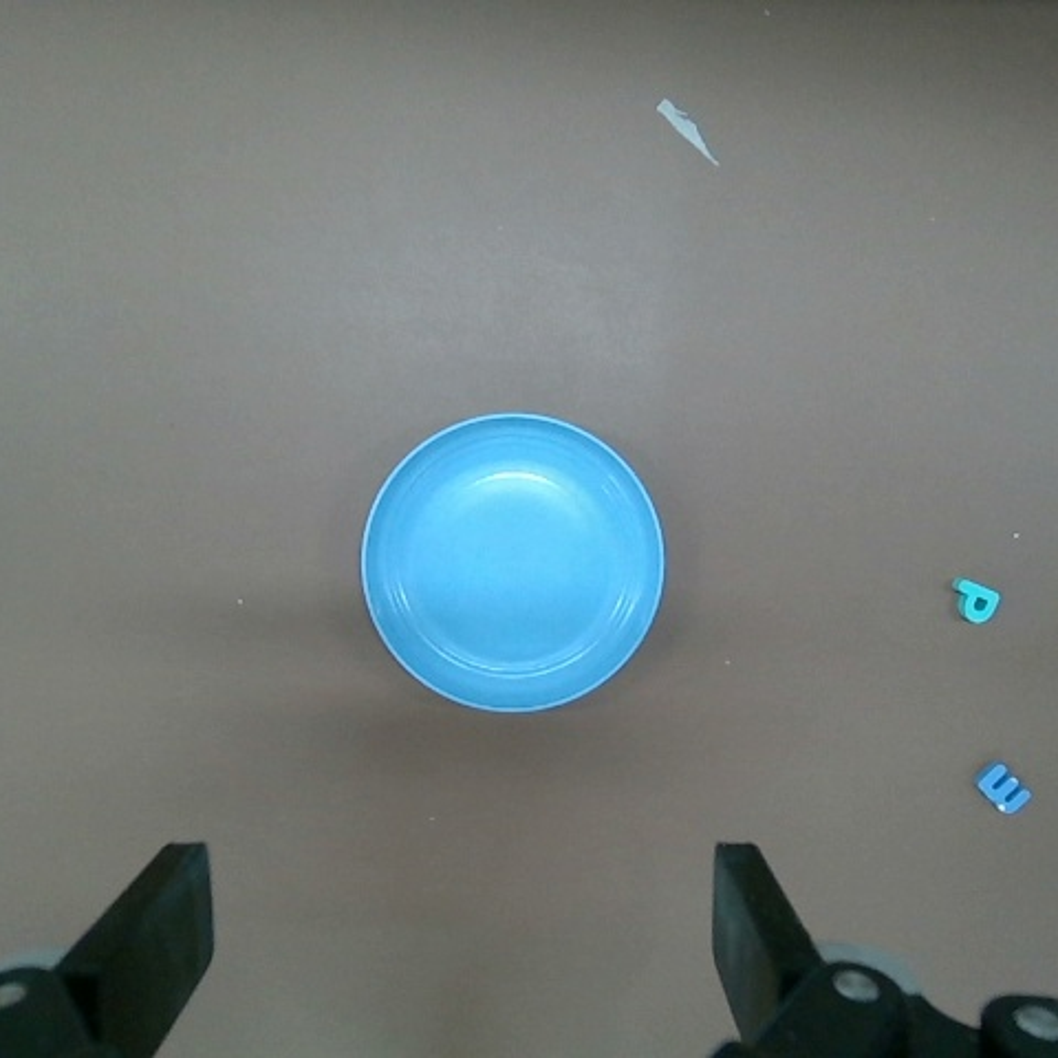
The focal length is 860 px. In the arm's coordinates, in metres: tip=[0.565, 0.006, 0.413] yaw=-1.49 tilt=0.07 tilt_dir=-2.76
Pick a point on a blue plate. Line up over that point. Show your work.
Blue plate: pixel (514, 538)
Going straight down, the gripper lands at: (491, 538)
Error right in the image: about 0.016 m
Error up in the image: about -0.001 m
Image right, in the arm's axes = (cos(yaw), sin(yaw)) = (cos(-1.49), sin(-1.49)) = (0.081, -0.997)
Image up, in the arm's axes = (-sin(yaw), cos(yaw)) = (0.997, 0.081)
Move = error right * image right + error up * image up = 0.016 * (0.081, -0.997) + (-0.001) * (0.997, 0.081) = (0.000, -0.016) m
Goal = tip + move = (0.565, 0.006) + (0.000, -0.016) = (0.565, -0.010) m
Distance to move = sqrt(0.000^2 + (-0.016)^2) = 0.016 m
Lined up before the move (within 0.02 m)? 0.016 < 0.02, so yes
